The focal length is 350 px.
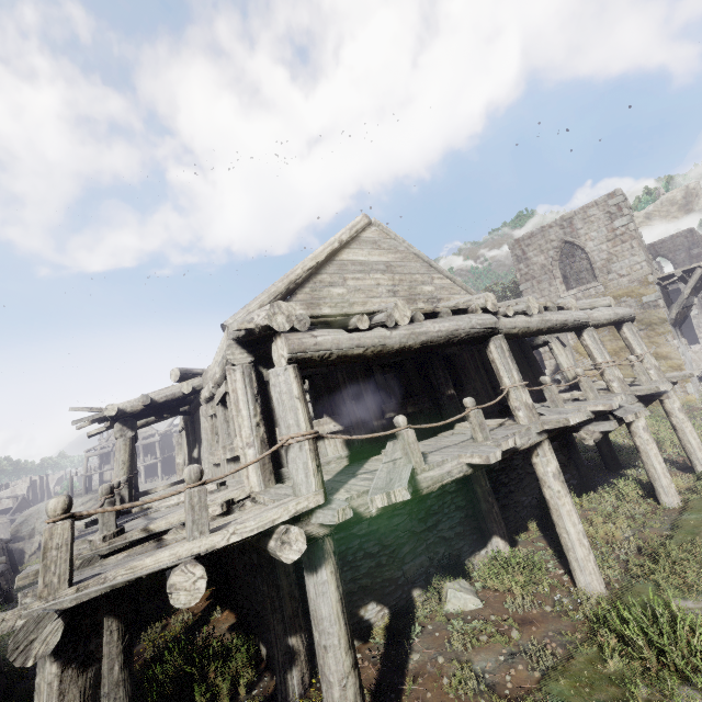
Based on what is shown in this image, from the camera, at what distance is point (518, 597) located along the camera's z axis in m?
6.08

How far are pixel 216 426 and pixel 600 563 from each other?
8625 millimetres

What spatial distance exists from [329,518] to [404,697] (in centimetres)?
297

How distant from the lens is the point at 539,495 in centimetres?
939

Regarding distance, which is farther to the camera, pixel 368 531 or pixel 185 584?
pixel 368 531

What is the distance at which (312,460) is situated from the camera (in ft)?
14.2

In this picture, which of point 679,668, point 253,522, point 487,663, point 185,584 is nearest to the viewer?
point 185,584

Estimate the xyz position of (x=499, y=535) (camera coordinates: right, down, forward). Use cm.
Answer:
(325, 404, 767)

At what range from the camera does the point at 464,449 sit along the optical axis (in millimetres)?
5539

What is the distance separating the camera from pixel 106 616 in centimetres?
457

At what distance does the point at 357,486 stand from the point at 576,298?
2039cm

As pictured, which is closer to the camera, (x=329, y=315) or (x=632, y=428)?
(x=329, y=315)

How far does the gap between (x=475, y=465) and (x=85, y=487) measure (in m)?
52.1

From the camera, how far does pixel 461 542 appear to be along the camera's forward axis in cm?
753

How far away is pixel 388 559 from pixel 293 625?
2.05 m

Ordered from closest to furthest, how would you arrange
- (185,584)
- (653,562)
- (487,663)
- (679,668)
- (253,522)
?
(185,584) → (253,522) → (679,668) → (487,663) → (653,562)

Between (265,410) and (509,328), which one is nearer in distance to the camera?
(265,410)

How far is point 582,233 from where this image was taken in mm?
19547

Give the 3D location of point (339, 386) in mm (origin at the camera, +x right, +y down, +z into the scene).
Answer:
(-248, 767, 7551)

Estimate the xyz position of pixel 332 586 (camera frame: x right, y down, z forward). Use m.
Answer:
(-0.20, 2.59, 3.87)

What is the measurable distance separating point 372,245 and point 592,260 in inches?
631

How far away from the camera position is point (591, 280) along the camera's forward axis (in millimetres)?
24031

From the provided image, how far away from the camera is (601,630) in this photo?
190 inches
